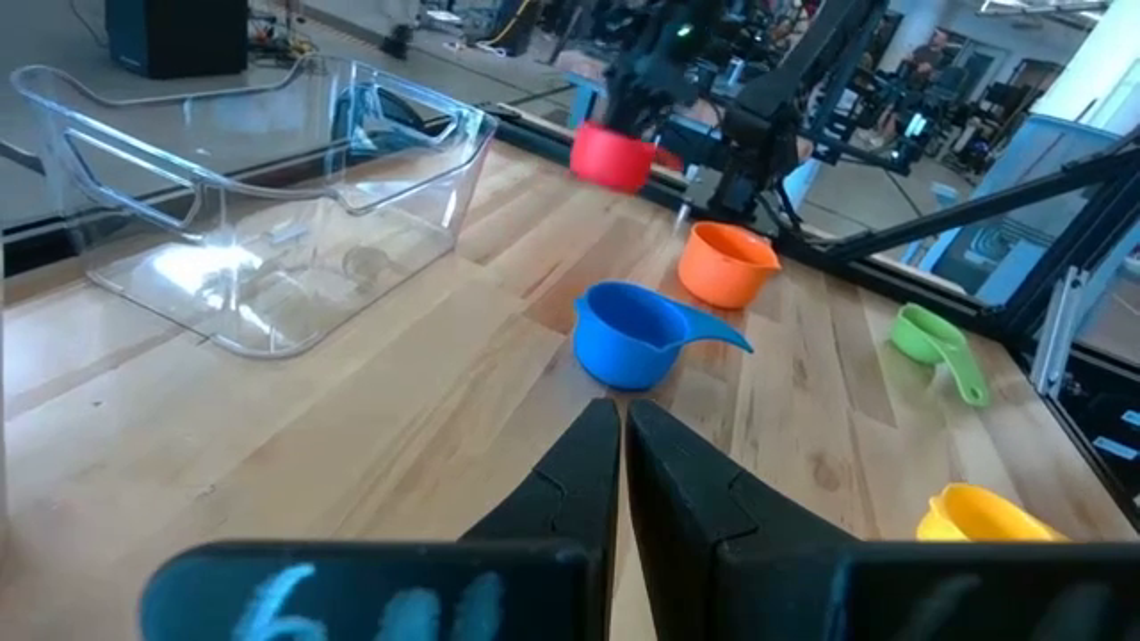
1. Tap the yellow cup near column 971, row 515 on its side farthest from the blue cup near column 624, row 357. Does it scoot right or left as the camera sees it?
left
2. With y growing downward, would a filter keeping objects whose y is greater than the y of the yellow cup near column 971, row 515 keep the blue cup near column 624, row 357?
no
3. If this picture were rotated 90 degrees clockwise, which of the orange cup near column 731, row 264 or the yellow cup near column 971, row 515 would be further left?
the yellow cup
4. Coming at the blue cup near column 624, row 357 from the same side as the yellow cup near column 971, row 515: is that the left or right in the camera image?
right
